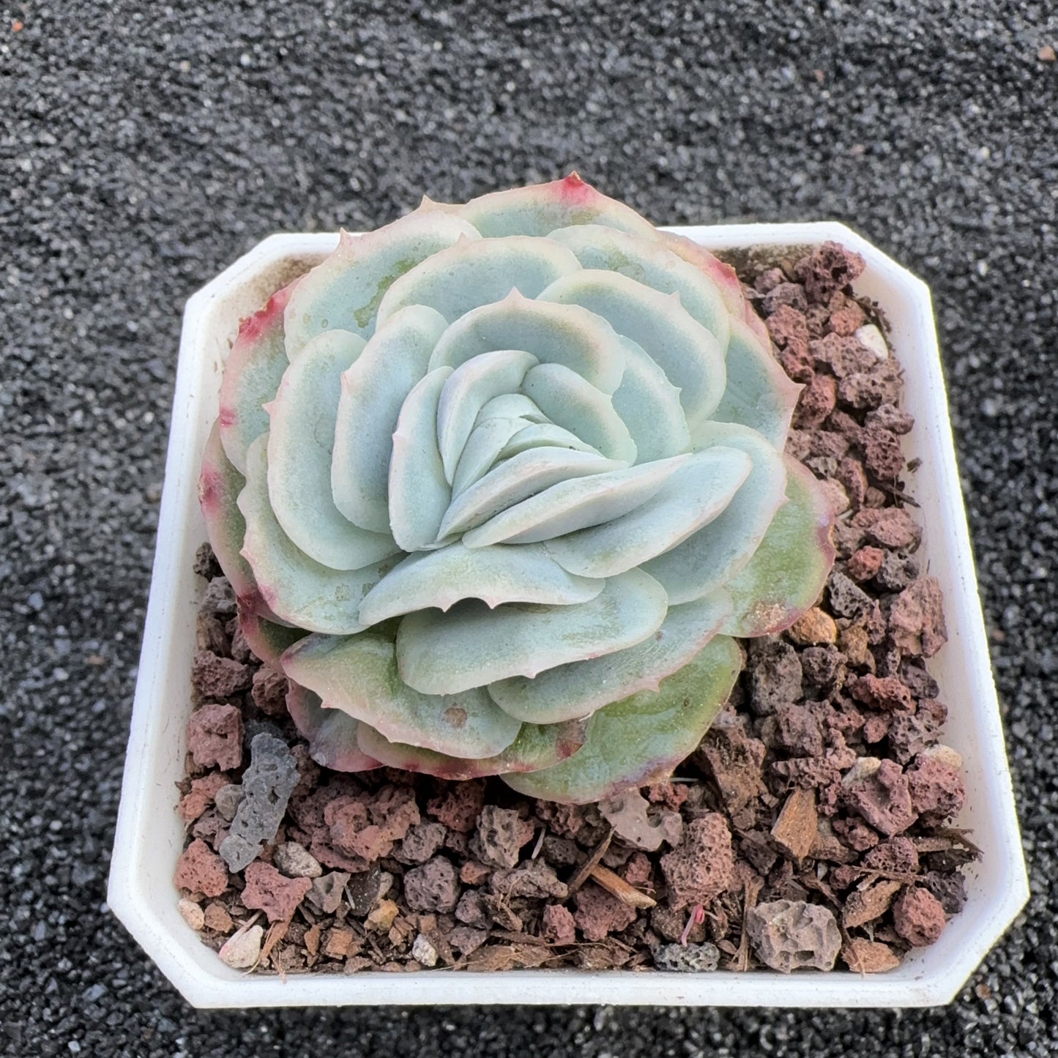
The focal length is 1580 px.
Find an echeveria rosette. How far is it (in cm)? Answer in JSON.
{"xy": [510, 493], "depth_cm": 11.9}
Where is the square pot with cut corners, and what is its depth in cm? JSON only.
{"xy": [178, 649], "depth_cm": 14.4}
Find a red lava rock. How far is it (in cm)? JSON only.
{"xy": [699, 862], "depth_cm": 13.8}
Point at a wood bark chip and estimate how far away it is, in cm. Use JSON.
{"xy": [798, 823], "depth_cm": 13.9}
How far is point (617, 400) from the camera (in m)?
0.13
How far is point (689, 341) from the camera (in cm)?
12.6
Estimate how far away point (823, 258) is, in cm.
15.9
